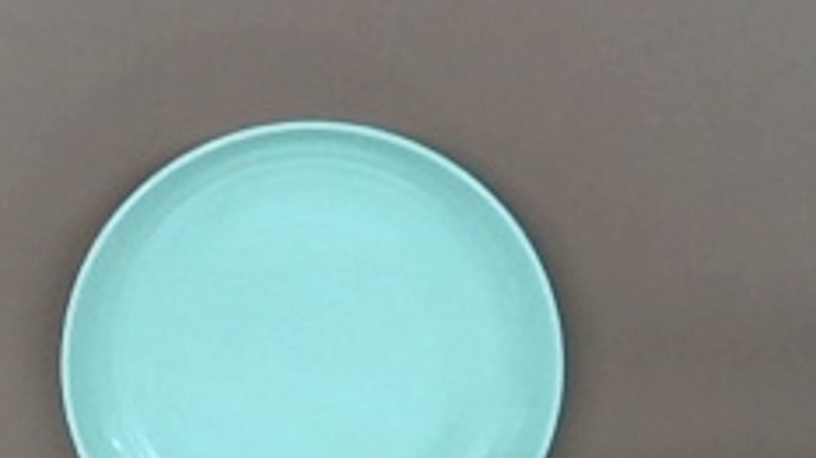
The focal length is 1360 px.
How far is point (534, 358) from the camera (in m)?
0.54
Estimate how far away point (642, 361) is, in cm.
55.9
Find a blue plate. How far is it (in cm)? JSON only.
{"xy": [313, 358], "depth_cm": 55.7}
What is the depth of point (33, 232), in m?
0.56
